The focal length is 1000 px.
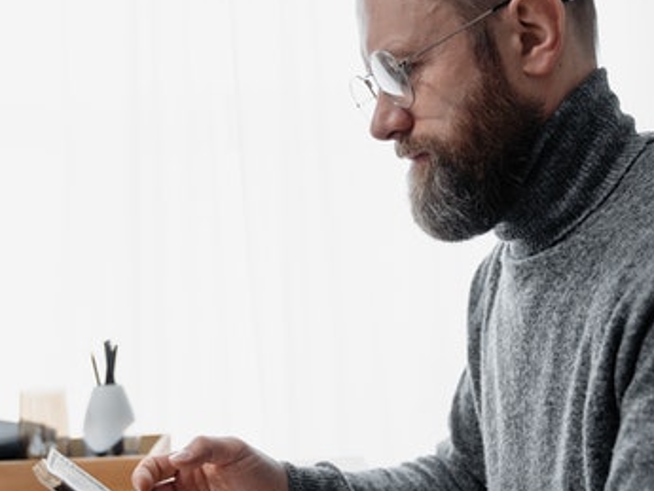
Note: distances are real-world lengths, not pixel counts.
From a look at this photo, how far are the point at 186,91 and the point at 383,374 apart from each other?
0.97 metres

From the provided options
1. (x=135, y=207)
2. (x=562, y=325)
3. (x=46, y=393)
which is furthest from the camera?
(x=135, y=207)

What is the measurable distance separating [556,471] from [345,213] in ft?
6.34

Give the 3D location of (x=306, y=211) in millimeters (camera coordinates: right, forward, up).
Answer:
(-59, 2819, 96)

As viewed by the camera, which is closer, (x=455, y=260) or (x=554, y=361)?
(x=554, y=361)

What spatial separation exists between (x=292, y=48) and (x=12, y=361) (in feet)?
3.85

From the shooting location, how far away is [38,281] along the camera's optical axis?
2742mm

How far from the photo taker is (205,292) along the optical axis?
2.79m

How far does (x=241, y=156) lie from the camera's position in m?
2.81

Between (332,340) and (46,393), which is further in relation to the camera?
(332,340)

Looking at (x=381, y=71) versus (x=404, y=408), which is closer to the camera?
(x=381, y=71)

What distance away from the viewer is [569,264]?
96 centimetres

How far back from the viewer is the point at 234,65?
2.81 metres

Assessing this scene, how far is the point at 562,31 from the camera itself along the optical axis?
3.25 ft

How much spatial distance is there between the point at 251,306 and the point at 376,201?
0.46 meters

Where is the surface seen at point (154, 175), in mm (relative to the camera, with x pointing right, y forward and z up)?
(-482, 2772, 196)

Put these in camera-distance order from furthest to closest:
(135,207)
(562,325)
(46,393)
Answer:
1. (135,207)
2. (46,393)
3. (562,325)

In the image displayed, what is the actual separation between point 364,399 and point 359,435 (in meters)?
0.10

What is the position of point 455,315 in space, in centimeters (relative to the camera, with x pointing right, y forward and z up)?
(37, 290, -20)

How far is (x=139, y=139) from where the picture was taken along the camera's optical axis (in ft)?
9.03

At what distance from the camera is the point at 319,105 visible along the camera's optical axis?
2812 mm

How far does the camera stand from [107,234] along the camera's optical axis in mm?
2764

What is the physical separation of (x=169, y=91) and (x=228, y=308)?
0.63 m
